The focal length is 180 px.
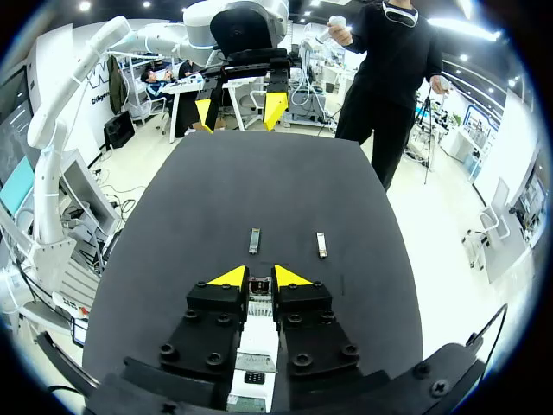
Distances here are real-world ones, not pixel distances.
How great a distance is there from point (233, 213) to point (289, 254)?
0.485 feet

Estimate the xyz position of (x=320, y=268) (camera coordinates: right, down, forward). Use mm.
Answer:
(97, 119, 304)

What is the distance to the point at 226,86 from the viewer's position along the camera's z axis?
1711 mm

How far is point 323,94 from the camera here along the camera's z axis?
2.042 metres

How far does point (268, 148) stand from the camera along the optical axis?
55.9cm

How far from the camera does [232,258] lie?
320 mm

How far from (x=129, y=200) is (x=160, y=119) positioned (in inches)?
83.42

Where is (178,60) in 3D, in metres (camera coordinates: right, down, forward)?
(-2.138, -3.444, 3.066)

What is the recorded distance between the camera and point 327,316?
0.065 m

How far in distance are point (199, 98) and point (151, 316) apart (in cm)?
35.0

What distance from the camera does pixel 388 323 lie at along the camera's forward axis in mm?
216

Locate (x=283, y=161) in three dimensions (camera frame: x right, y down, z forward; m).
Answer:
(0.050, -0.117, 0.513)

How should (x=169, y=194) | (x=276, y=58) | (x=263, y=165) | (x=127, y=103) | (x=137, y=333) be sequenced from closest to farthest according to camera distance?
(x=276, y=58) → (x=137, y=333) → (x=169, y=194) → (x=263, y=165) → (x=127, y=103)

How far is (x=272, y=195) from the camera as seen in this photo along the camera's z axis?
0.425 m

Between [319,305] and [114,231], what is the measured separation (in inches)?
67.26

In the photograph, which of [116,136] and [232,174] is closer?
[232,174]

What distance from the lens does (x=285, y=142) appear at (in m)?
0.586

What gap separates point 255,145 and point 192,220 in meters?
0.317

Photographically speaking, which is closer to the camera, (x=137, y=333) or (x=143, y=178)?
(x=137, y=333)

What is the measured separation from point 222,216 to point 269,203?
0.350 feet

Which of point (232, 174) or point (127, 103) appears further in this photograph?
point (127, 103)

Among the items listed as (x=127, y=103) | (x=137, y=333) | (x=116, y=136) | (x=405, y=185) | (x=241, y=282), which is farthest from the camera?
(x=127, y=103)

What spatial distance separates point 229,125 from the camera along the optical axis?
7.656 feet
